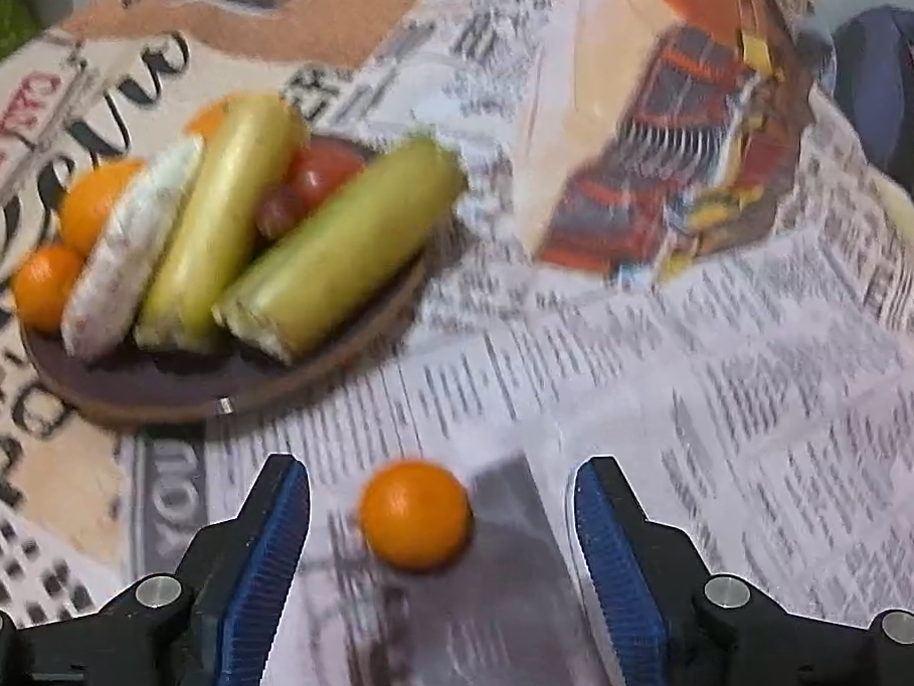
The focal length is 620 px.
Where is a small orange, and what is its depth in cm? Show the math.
Position in the image: (413, 510)
Opposite edges: (358, 515), (470, 515)
Apparent size = 470 − 358 = 112 px
Actual size ≈ 3.4 cm
Depth = focal length × actual size / apparent size = 620 × 3.4 / 112 = 18.8 cm
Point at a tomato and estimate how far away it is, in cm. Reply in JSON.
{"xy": [324, 165], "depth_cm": 25.3}
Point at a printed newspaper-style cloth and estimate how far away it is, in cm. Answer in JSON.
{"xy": [676, 279], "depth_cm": 24.8}
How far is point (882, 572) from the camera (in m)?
0.162
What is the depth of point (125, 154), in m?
0.352
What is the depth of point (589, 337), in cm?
23.1
